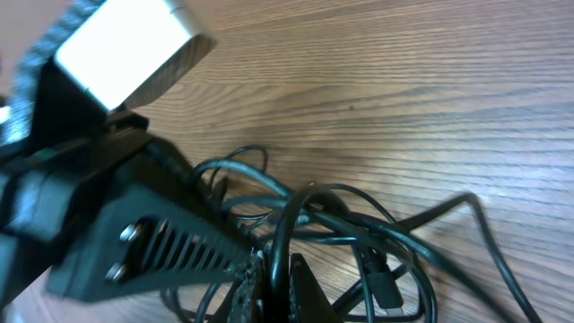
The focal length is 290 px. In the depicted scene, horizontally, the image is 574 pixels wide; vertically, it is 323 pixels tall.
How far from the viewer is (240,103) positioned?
38.3cm

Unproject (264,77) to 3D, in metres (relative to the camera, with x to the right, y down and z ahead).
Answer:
(-0.026, -0.105, 0.368)

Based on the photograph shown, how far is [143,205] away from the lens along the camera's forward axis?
11.1 centimetres

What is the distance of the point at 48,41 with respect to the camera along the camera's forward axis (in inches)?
3.51

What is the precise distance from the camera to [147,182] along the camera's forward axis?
11.2 cm

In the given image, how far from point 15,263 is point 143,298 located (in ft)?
1.263

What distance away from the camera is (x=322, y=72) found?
0.319 metres

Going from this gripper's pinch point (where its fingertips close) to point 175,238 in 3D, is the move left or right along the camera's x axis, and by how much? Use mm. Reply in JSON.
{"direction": "left", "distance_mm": 47}

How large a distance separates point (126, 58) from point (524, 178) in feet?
0.818

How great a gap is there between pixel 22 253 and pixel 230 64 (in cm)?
36.0

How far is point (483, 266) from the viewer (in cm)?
20.5

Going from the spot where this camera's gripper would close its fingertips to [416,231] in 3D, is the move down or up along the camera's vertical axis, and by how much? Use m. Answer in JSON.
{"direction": "down", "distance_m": 0.022}

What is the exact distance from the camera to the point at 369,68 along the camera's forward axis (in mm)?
287

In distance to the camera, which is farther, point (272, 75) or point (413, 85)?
point (272, 75)

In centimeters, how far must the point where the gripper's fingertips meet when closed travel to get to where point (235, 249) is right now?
4.5

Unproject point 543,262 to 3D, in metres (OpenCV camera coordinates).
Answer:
(0.169, 0.067, 0.189)

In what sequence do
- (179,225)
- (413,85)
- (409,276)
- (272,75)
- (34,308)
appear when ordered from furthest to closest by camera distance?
(34,308)
(272,75)
(413,85)
(409,276)
(179,225)

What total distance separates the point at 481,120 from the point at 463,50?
6.4 centimetres

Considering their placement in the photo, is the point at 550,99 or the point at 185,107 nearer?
the point at 550,99

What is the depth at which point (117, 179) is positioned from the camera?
107 millimetres

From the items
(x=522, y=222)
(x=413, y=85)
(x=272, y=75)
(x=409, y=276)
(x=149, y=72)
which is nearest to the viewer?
(x=149, y=72)

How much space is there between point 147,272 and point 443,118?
238 millimetres

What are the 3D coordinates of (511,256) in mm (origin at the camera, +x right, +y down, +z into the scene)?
(156, 66, 198)

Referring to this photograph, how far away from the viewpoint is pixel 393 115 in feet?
0.867

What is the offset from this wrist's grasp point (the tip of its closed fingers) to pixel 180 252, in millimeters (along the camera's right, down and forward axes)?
(-46, 6, 33)

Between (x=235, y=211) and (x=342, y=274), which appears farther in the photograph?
(x=235, y=211)

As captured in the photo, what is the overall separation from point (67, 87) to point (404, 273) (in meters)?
0.225
